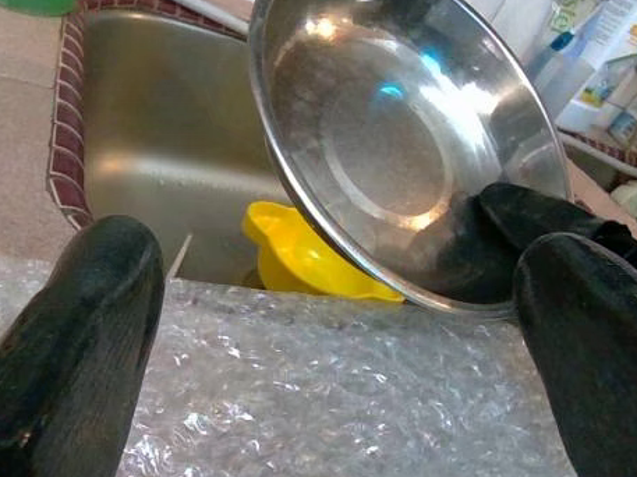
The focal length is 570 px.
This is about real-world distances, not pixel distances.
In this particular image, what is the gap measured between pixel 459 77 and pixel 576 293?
225mm

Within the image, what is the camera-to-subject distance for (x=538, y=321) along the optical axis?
9.7 cm

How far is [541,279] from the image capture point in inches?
3.82

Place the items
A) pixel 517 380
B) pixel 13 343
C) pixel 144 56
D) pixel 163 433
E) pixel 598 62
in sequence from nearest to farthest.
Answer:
pixel 13 343
pixel 163 433
pixel 517 380
pixel 144 56
pixel 598 62

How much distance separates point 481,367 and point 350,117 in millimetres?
120

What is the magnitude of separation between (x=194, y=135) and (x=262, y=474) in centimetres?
40.1

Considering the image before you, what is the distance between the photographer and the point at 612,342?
0.077 m

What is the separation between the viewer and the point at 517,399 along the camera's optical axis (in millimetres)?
204

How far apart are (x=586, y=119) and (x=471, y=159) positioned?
1.536 ft

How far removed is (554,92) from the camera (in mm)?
588

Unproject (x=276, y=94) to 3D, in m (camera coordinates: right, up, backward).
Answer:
(-0.017, 0.058, -0.224)

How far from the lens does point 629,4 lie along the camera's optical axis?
605mm

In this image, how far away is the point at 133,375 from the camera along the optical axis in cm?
8.5

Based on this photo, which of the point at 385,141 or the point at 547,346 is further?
the point at 385,141

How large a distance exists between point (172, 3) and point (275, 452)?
15.48 inches

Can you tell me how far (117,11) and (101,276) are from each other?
1.252 ft

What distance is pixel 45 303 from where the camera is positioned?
0.071 meters

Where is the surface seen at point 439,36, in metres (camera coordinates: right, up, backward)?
(0.060, 0.101, -0.281)

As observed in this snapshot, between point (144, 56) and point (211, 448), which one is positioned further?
point (144, 56)

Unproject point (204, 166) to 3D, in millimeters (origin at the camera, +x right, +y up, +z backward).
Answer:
(-107, 66, -517)

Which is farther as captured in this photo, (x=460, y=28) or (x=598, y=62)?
(x=598, y=62)

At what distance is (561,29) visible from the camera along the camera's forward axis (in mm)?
570

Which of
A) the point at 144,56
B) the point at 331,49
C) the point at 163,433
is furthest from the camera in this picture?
the point at 144,56
